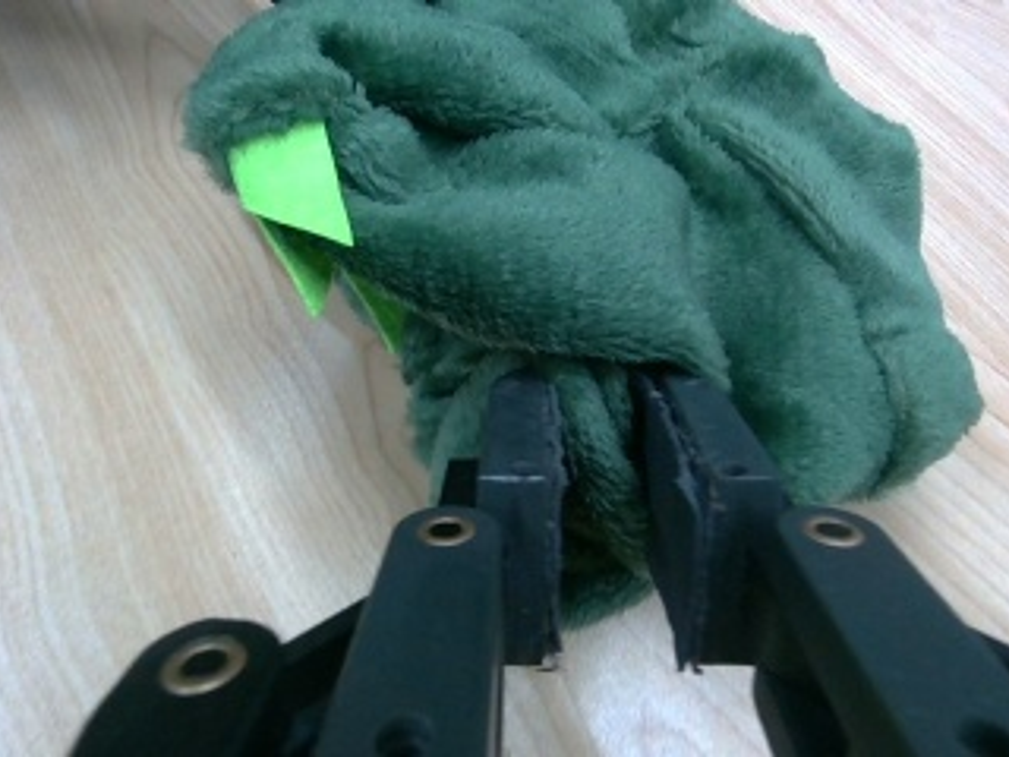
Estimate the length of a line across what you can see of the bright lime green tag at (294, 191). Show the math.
Physical span ~ 1.2 cm
Opposite edges: (242, 204), (334, 182)
Apparent span = sqrt((334 - 242)**2 + (204 - 182)**2) = 95 px
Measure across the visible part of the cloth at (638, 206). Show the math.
Physical span ~ 9.4 cm
Opposite edges: (404, 381), (824, 68)
Apparent span = sqrt((824 - 404)**2 + (381 - 68)**2) = 524 px
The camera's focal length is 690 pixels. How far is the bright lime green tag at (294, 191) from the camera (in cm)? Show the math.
Distance from the camera = focal length * physical span / apparent span = 690 * 1.2 / 95 = 8.7 cm
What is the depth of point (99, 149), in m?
0.176
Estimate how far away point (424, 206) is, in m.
0.092
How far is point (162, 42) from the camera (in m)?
0.198
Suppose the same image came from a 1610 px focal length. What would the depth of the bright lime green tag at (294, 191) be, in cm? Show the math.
Distance from the camera = focal length * physical span / apparent span = 1610 * 1.2 / 95 = 20.3 cm
